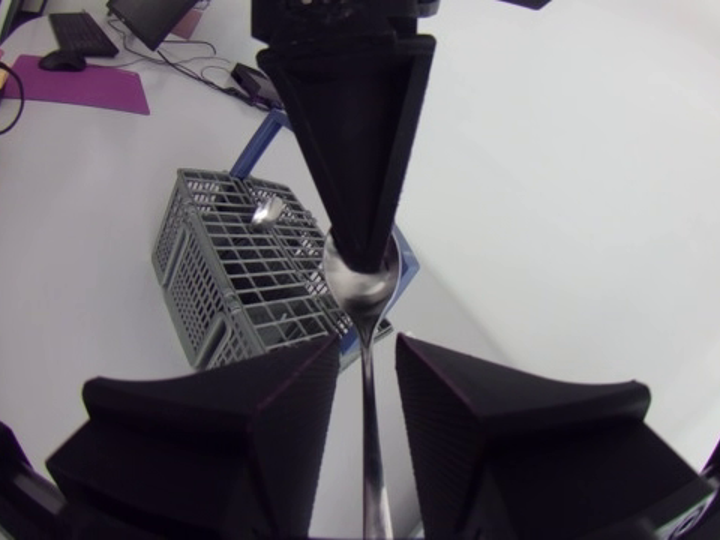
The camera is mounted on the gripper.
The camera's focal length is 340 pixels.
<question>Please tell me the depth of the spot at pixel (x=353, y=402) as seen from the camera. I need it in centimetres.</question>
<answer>38.3 cm</answer>
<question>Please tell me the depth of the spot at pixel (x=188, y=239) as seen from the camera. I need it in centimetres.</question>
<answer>27.3 cm</answer>
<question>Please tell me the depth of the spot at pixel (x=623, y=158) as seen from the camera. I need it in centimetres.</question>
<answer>54.3 cm</answer>
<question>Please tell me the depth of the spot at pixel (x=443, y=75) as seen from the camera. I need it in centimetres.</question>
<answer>76.8 cm</answer>
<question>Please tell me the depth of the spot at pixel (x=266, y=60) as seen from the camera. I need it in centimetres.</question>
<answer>7.6 cm</answer>
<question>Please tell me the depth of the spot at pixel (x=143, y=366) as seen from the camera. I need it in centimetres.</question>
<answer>25.3 cm</answer>
